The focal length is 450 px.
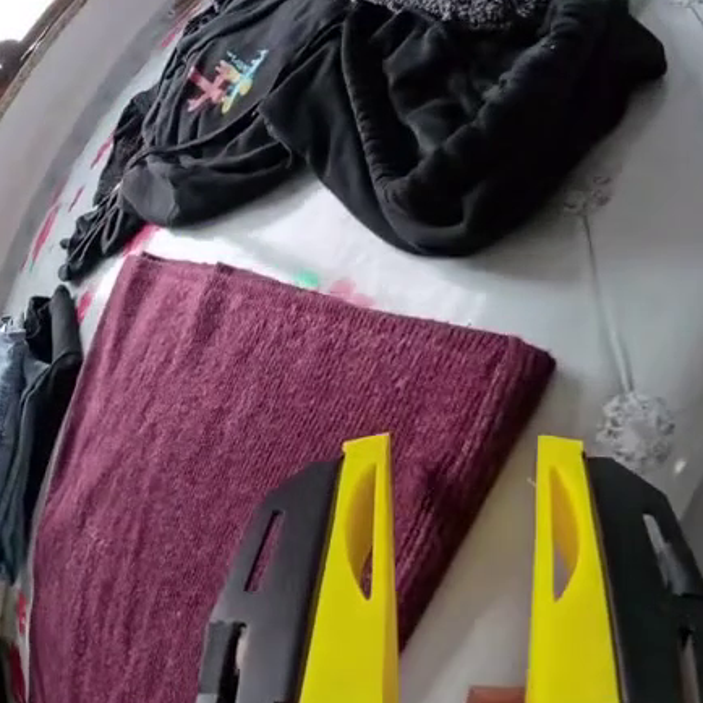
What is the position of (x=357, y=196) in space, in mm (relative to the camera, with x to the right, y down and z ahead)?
(2, -106, 310)

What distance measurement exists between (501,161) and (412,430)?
13.5 cm

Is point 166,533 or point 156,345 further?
point 156,345

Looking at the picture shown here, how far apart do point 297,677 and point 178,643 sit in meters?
0.28

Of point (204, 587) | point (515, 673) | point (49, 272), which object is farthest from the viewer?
point (49, 272)

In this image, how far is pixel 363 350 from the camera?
256 millimetres

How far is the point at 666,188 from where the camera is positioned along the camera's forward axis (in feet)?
0.63

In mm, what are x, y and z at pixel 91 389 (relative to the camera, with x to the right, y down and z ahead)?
(-314, 32, 511)

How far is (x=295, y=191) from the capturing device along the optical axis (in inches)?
15.53

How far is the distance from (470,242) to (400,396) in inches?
3.41

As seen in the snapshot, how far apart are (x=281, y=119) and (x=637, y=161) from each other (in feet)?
0.92

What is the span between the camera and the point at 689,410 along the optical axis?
0.527ft

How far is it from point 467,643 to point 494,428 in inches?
3.89

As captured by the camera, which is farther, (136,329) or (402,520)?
(136,329)

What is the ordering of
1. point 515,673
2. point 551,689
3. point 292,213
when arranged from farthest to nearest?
1. point 292,213
2. point 515,673
3. point 551,689

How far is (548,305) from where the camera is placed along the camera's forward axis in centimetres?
20.8

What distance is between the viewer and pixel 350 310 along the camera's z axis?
0.28 metres

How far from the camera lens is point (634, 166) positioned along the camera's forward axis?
20.6 centimetres

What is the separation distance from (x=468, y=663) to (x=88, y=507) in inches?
16.55

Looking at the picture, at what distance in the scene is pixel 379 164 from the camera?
0.933 ft

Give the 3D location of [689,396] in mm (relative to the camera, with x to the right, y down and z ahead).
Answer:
(145, 13, 161)

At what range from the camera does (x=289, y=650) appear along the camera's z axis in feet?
0.21

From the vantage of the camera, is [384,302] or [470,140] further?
[384,302]
